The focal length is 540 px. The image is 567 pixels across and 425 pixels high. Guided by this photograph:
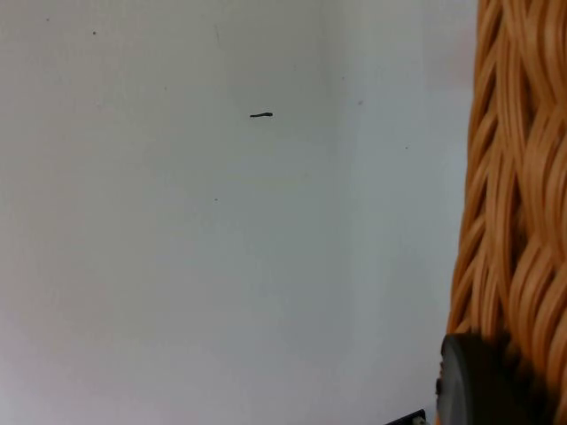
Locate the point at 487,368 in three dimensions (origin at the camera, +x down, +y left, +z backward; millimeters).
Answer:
(27, -38, -103)

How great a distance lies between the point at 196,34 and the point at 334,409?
0.261 m

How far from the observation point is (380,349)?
0.387 m

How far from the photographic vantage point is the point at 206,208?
316mm

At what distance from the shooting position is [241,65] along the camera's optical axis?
1.012 ft

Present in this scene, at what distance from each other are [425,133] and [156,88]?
0.592 ft

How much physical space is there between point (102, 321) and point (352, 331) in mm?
165

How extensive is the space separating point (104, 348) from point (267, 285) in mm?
101

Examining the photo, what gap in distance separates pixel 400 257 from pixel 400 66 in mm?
128

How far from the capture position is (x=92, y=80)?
279 millimetres

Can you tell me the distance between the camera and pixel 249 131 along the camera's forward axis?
12.50 inches

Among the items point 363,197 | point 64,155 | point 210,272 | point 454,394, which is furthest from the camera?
point 363,197

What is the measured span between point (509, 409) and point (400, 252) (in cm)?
29.1

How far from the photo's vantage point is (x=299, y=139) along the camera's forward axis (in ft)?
1.086

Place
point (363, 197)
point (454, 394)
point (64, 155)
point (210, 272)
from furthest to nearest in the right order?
point (363, 197)
point (210, 272)
point (64, 155)
point (454, 394)

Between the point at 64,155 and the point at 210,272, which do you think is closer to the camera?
the point at 64,155

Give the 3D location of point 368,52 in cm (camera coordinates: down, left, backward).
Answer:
(-10.5, -5.0, -33.9)

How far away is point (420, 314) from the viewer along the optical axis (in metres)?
0.396

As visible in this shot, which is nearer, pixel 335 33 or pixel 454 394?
pixel 454 394

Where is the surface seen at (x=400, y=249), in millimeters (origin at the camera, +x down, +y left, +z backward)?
(19, -79, -378)

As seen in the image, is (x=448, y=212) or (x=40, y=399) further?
(x=448, y=212)

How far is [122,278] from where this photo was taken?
0.999 feet

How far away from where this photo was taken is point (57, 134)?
0.278 m
